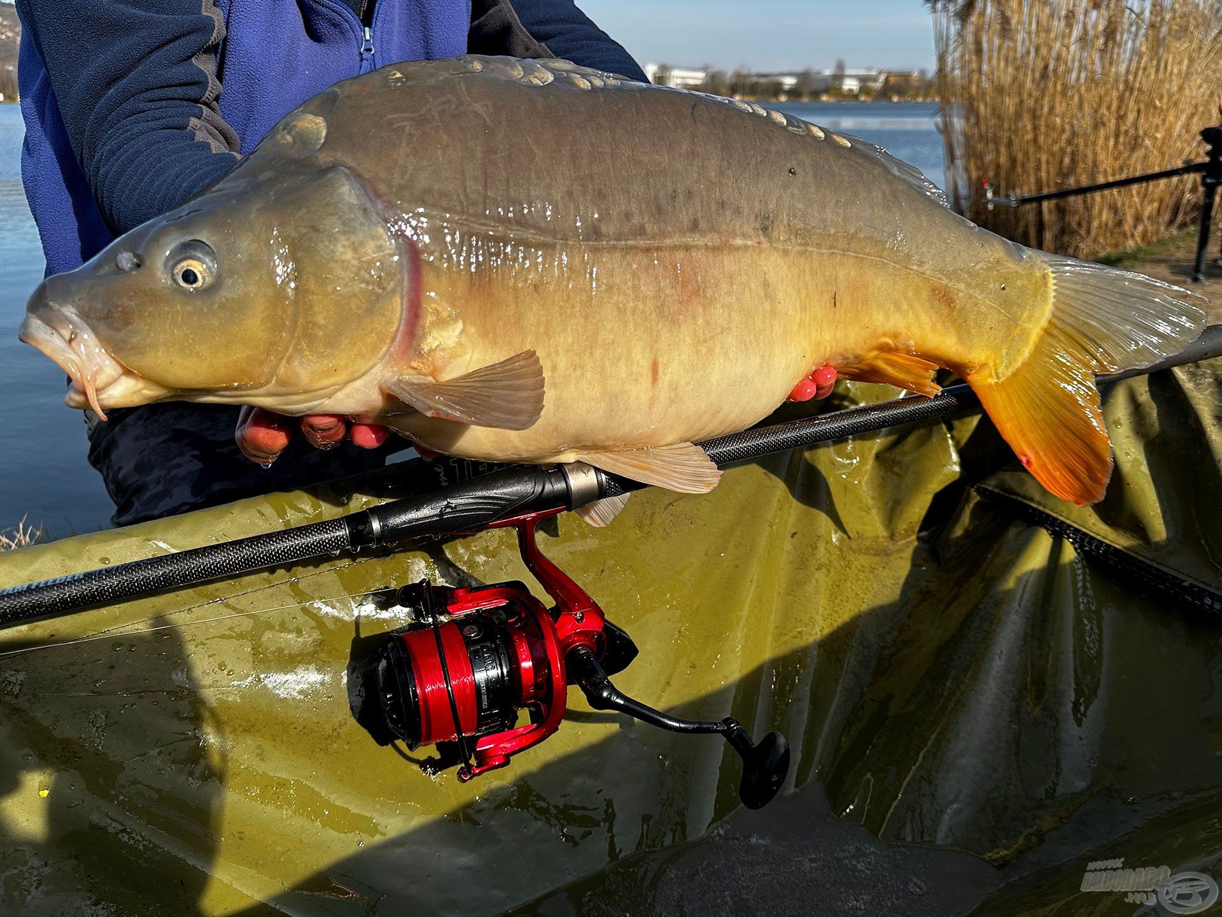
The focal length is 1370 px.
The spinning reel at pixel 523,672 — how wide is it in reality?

11.6 cm

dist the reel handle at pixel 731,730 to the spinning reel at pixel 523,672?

9.6 cm

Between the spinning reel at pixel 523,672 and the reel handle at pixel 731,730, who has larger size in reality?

the spinning reel

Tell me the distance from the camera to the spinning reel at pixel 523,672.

60.2 cm

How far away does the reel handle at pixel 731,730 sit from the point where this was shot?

60.7 cm

